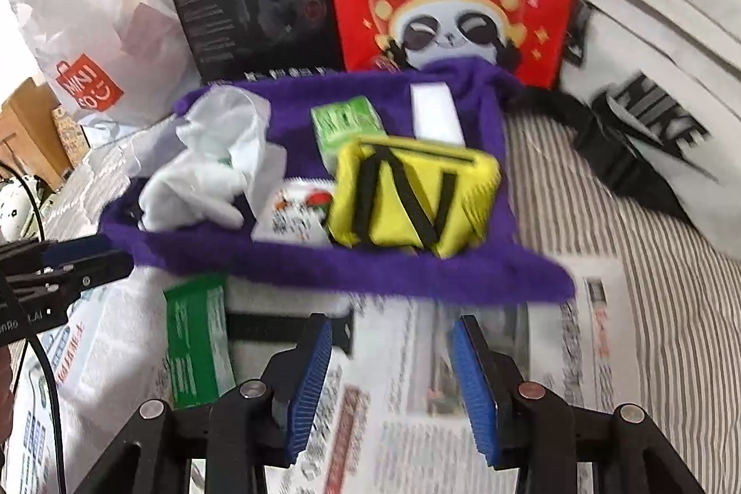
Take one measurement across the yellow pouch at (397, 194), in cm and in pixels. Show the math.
Physical size ≈ 9.7 cm
Opposite edges: (337, 185), (490, 210)
Size in pixels = √((490 - 337)² + (210 - 185)²) = 155 px
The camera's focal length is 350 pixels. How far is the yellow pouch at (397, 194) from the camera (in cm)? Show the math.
Distance = focal length × physical size / size in pixels = 350 × 9.7 / 155 = 21.9 cm
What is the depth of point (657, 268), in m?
0.215
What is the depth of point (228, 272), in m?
0.231
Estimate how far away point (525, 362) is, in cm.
18.9
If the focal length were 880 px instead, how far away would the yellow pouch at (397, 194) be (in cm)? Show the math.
Distance = focal length × physical size / size in pixels = 880 × 9.7 / 155 = 55.1 cm
